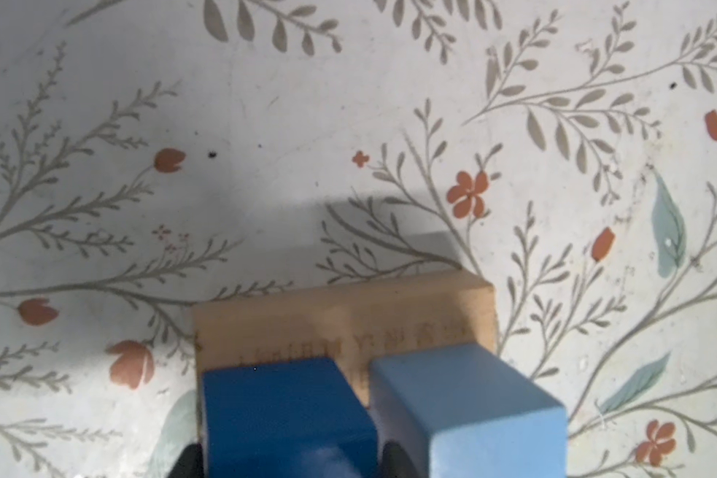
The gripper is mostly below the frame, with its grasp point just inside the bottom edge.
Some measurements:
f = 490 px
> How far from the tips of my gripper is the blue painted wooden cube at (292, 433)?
around 1.4 cm
